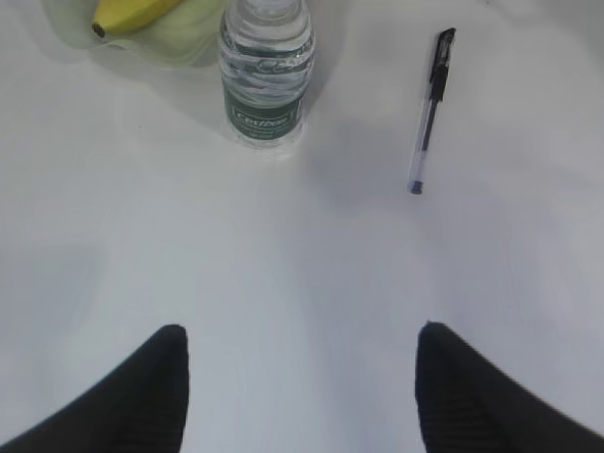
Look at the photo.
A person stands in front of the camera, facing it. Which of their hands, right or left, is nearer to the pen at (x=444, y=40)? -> left
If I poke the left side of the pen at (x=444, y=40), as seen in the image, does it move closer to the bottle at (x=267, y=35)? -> no
